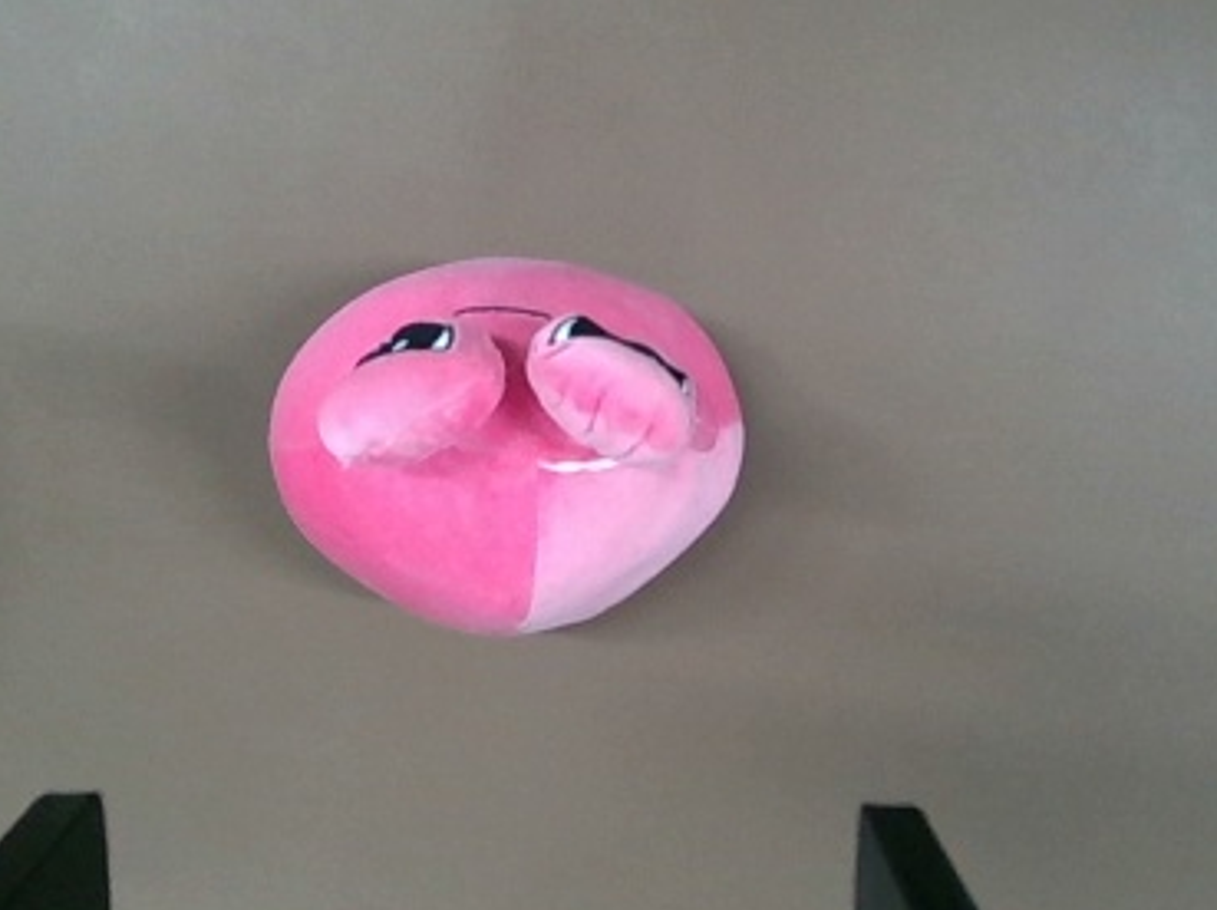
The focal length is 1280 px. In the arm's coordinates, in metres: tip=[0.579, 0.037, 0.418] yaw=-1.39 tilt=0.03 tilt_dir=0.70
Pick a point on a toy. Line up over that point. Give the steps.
Toy: pixel (509, 440)
Where the gripper would land: (552, 483)
Error right in the image ≈ -0.013 m
Error up in the image ≈ 0.016 m
Image right, in the arm's axes = (cos(yaw), sin(yaw)) = (cos(-1.39), sin(-1.39)) = (0.180, -0.984)
Image up, in the arm's axes = (-sin(yaw), cos(yaw)) = (0.984, 0.180)
Move = error right * image right + error up * image up = -0.013 * (0.180, -0.984) + 0.016 * (0.984, 0.180) = (0.013, 0.016) m
New position = tip + move = (0.579, 0.037) + (0.013, 0.016) = (0.592, 0.053) m
Length of the move = sqrt(0.013^2 + 0.016^2) = 0.021 m
Already lined up (within 0.02 m)? 0.021 >= 0.02, so no
